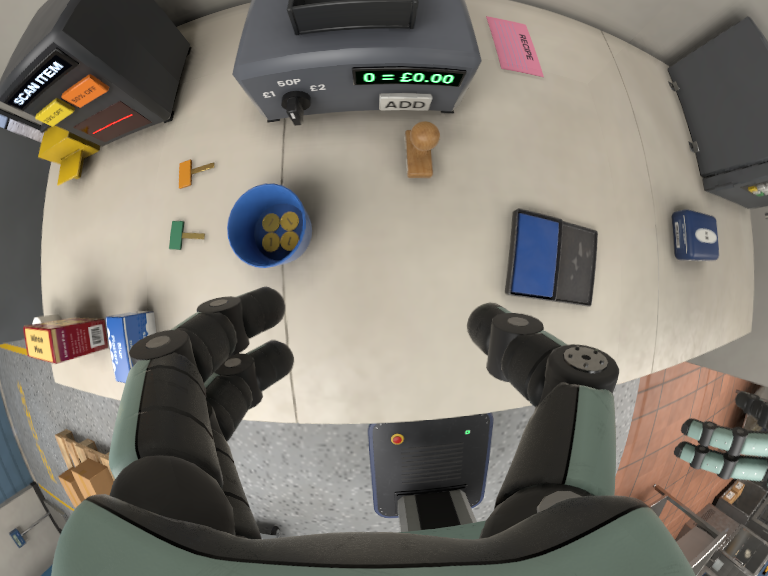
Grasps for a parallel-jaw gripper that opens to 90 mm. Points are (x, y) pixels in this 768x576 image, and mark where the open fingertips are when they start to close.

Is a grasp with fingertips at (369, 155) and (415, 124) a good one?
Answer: No

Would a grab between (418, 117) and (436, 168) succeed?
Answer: Yes

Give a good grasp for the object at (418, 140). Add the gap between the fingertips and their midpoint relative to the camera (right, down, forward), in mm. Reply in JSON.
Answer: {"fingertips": [[400, 135], [444, 151]], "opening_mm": 52, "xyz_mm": [42, -160, 304]}

